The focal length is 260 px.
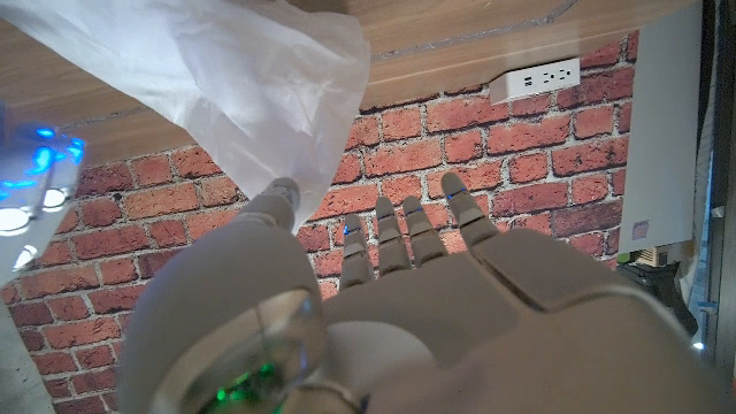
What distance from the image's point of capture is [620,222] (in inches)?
24.64

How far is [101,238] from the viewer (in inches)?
24.51

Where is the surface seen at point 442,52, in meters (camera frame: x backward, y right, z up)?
(-0.324, 0.101, 0.188)

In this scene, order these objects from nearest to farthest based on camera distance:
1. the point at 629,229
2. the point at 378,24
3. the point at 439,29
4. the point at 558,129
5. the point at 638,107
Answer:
1. the point at 378,24
2. the point at 439,29
3. the point at 558,129
4. the point at 638,107
5. the point at 629,229

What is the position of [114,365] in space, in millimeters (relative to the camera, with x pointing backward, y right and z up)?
(-691, -670, -377)

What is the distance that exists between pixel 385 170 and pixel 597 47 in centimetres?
42.4

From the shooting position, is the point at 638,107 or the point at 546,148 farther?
the point at 638,107

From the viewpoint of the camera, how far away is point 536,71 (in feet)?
1.559

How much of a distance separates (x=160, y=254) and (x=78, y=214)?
203 mm

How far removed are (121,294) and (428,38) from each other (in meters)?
0.861

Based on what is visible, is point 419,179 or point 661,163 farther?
point 661,163

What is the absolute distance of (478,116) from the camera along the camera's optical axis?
1.896ft

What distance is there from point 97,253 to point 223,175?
1.227ft

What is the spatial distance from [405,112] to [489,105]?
18.9cm

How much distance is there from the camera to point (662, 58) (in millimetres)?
1122

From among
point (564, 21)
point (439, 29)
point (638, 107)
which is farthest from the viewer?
point (638, 107)

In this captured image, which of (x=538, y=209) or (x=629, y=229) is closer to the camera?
(x=538, y=209)

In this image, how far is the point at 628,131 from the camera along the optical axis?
0.590 meters

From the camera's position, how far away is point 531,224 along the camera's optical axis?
2.044 ft

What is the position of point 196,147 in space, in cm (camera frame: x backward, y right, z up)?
(-58.0, -37.7, 13.7)

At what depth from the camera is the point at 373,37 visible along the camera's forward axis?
247mm

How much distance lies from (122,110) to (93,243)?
0.521 meters

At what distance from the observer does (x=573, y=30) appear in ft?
1.107
